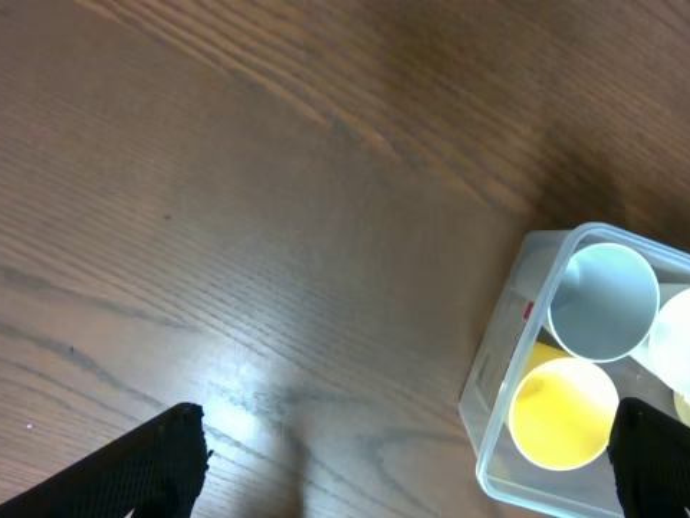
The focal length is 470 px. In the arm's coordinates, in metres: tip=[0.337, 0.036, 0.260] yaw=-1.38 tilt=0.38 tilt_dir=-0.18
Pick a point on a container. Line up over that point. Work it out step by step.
Container: at (515, 488)
Going straight down, the gripper lands at: (348, 266)
Offset right in the picture ≈ 0.105 m
Offset up in the picture ≈ -0.136 m
Picture right, in the arm's axes = (cos(yaw), sin(yaw)) = (cos(-1.38), sin(-1.38)) = (0.190, -0.982)
Picture up, in the arm's axes = (-sin(yaw), cos(yaw)) = (0.982, 0.190)
Move = offset right × picture right + offset up × picture up = 0.105 × (0.190, -0.982) + (-0.136) × (0.982, 0.190) = (-0.114, -0.129) m
New position = tip + move = (0.337, 0.036) + (-0.114, -0.129) = (0.223, -0.093) m
Distance to move = √((-0.114)² + (-0.129)²) = 0.172 m
Lined up before the move (within 0.02 m)? 0.172 ≥ 0.02, so no
